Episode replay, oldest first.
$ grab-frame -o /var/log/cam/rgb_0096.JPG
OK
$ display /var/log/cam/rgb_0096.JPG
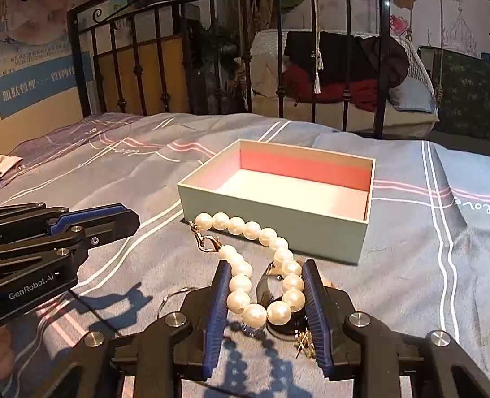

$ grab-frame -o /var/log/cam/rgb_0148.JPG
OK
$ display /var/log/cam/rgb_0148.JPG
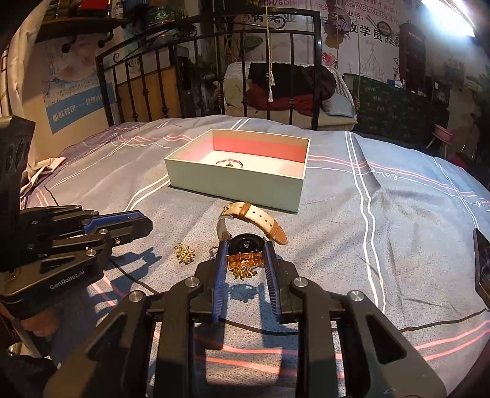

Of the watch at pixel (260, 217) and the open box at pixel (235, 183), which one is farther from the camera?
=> open box
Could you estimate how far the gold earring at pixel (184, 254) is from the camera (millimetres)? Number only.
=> 172
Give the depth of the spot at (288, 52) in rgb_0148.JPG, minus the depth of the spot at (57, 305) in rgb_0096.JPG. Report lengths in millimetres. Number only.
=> 1661
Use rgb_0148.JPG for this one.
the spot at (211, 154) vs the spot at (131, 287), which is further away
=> spot at (211, 154)
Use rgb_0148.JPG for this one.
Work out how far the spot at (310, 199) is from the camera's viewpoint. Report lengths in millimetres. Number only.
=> 247
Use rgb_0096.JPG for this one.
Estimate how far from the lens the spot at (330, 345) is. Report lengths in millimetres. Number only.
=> 67
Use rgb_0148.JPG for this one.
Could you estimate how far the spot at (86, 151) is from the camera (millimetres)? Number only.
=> 498
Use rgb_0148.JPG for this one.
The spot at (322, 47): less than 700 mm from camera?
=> No
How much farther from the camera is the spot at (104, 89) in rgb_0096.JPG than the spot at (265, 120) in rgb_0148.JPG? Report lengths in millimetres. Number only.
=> 524
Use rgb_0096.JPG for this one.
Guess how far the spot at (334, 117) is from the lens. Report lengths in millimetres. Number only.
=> 1318
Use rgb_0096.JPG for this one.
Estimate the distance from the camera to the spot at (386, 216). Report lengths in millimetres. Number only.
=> 297
